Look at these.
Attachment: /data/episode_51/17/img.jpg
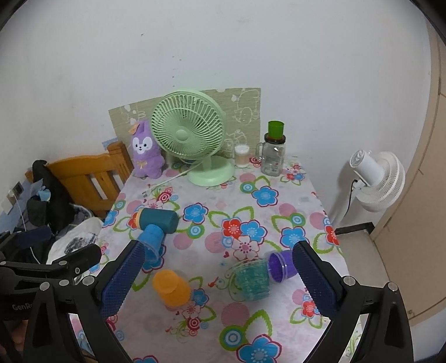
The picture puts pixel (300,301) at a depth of 0.294 metres.
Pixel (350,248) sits 1.071 metres from the camera.
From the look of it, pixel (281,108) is 0.616 metres from the camera.
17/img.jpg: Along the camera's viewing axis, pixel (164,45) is 0.463 metres out.
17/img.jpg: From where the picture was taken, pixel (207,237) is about 0.452 metres away.
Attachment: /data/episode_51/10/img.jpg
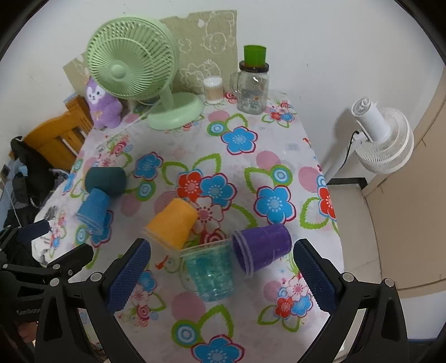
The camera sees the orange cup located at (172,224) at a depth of 0.244 metres.
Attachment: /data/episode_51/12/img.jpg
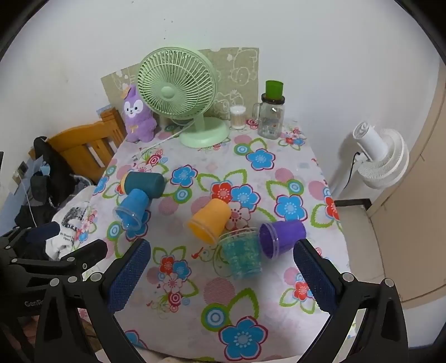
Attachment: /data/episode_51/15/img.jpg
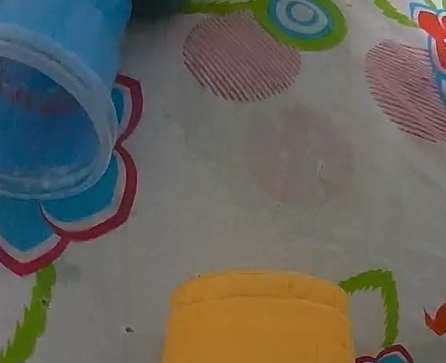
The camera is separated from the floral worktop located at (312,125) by 0.168 metres.
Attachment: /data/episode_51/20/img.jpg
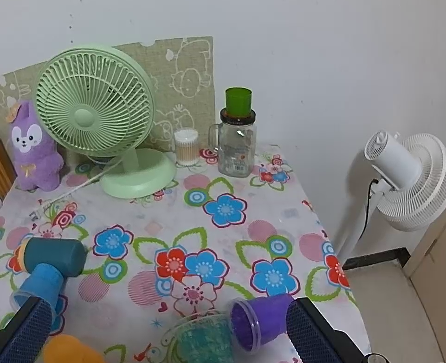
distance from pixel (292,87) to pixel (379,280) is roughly 1.116 metres
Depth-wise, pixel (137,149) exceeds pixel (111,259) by 0.234 metres.
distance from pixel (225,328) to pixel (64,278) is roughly 0.292 metres
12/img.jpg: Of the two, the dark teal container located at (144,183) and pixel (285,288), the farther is the dark teal container located at (144,183).
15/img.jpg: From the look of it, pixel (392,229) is 0.152 metres from the camera.
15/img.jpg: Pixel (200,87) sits 0.171 metres from the camera.
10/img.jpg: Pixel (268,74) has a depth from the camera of 0.443 metres.
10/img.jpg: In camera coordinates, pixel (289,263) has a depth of 0.255 metres.
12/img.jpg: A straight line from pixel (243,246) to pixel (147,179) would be 0.281 metres long.
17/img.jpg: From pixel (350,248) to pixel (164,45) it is 1.650 metres.
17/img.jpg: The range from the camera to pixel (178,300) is 0.290 metres.
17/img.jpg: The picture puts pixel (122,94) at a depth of 0.559 metres.
